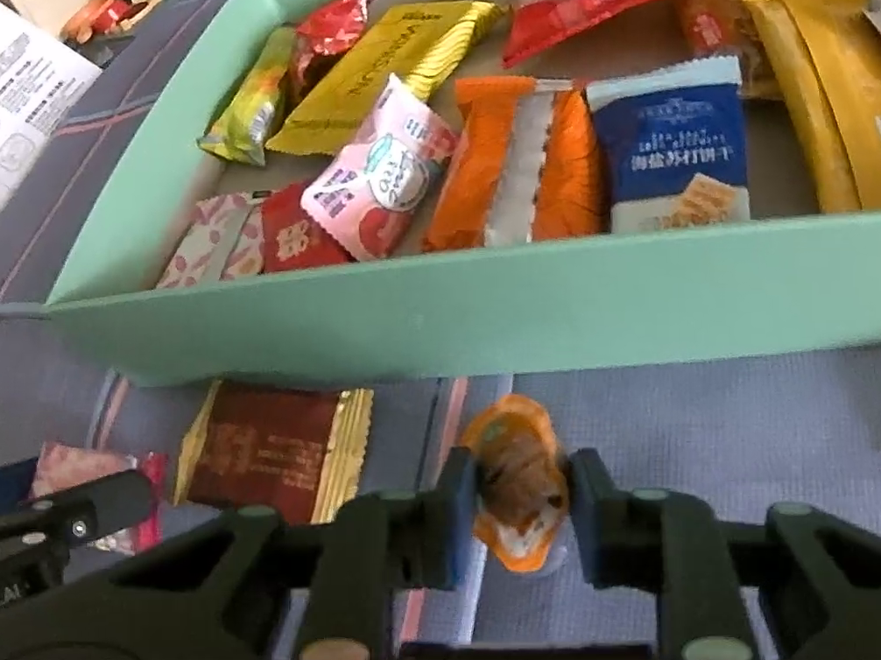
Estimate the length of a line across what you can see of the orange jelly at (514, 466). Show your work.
Actual span ≈ 4.0 cm
Endpoints: (504, 397), (531, 572)
Span in the image = √((531 - 504)² + (572 - 397)²) = 177 px
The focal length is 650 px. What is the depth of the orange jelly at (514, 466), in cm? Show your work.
Depth = focal length · actual span / span in the image = 650 · 4.0 / 177 = 14.7 cm
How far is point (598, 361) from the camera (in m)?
0.186
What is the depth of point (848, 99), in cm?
18.4
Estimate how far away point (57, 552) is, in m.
0.129
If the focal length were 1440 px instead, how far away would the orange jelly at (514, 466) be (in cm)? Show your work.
Depth = focal length · actual span / span in the image = 1440 · 4.0 / 177 = 32.5 cm
